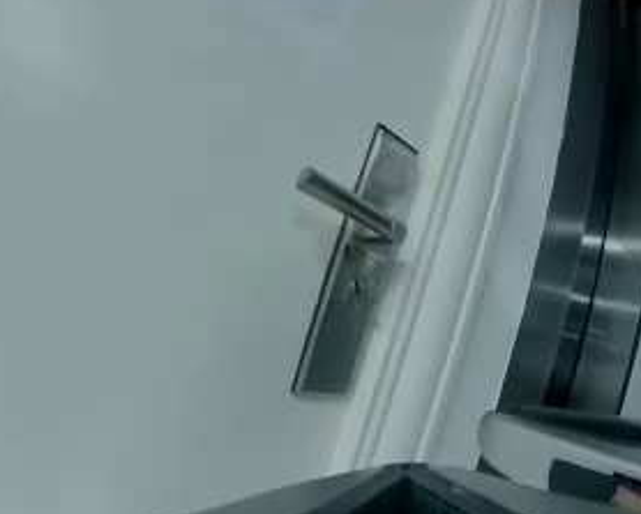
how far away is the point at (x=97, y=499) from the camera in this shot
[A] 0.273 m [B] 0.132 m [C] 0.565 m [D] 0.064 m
A
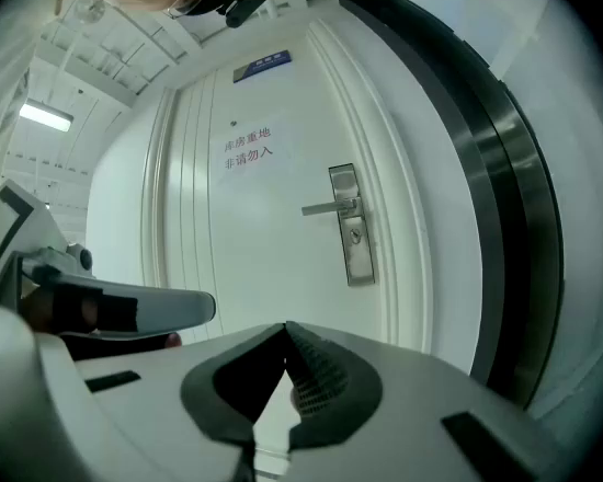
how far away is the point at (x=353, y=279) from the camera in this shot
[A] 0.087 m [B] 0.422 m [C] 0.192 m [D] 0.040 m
B
